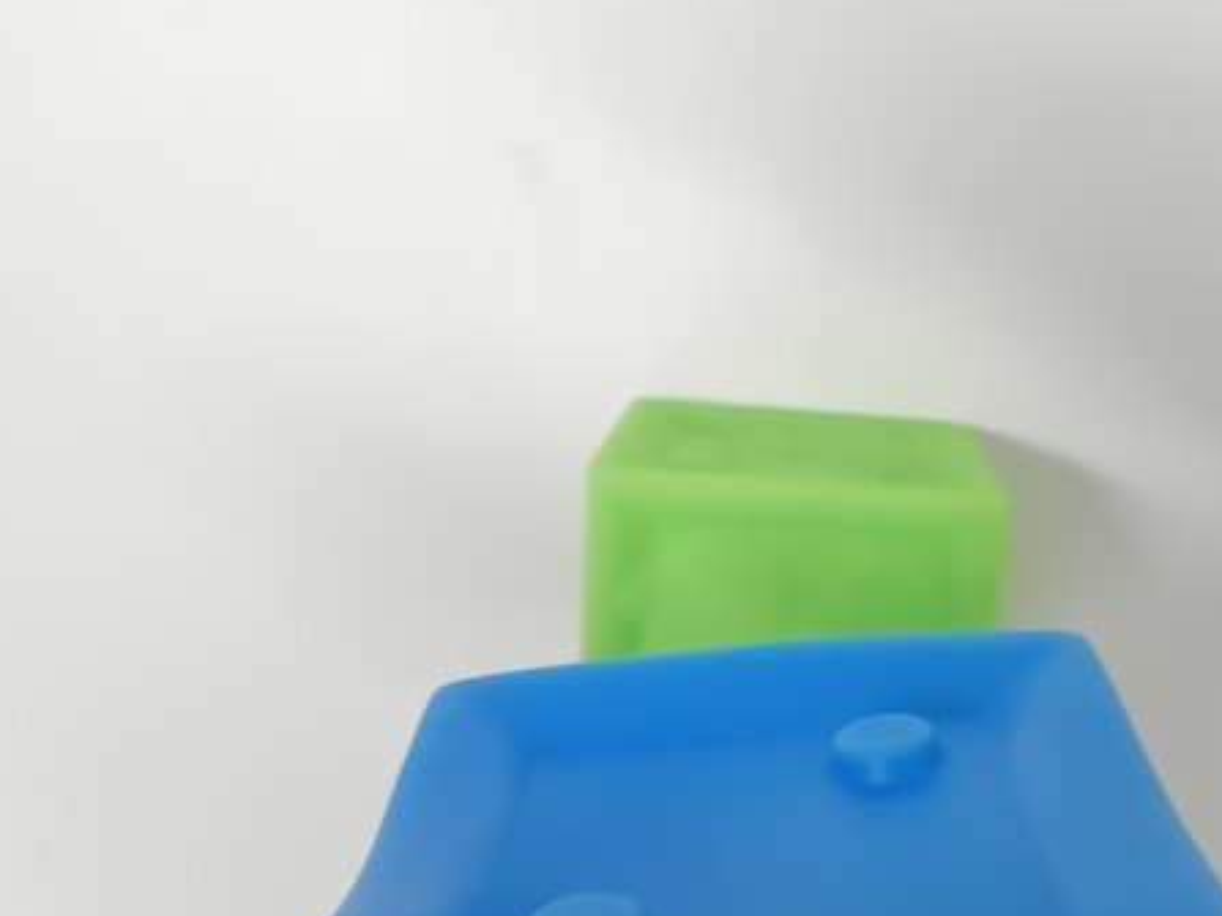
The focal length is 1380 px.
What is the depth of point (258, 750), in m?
0.240
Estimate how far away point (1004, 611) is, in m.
0.231
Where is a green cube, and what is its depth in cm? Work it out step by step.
Location: (742, 523)
Edge pixels: (589, 529), (1004, 529)
Size in the image = 1004 - 589 = 415 px
Real size ≈ 5.3 cm
Depth = focal length * real size / size in the image = 1380 * 5.3 / 415 = 17.6 cm
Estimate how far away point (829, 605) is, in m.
0.179
